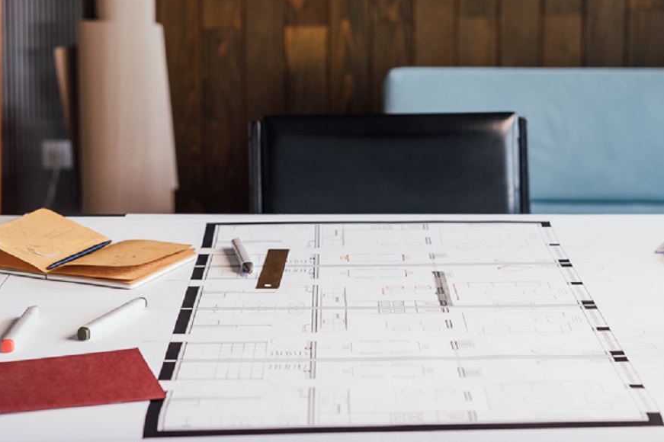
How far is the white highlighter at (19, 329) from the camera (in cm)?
104.6
